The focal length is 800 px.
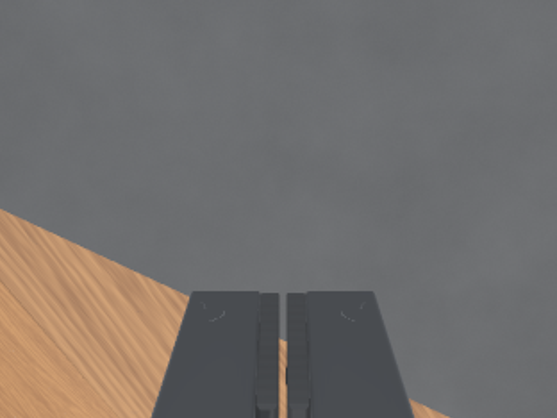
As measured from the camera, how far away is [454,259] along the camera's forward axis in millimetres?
340

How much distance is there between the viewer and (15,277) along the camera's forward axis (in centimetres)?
35.2

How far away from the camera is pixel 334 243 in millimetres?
339

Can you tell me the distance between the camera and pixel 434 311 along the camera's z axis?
0.350m

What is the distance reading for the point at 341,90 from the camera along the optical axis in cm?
31.2

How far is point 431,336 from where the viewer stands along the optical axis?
1.165 ft

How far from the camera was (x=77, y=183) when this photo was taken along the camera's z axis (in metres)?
0.332

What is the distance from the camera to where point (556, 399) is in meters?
0.366
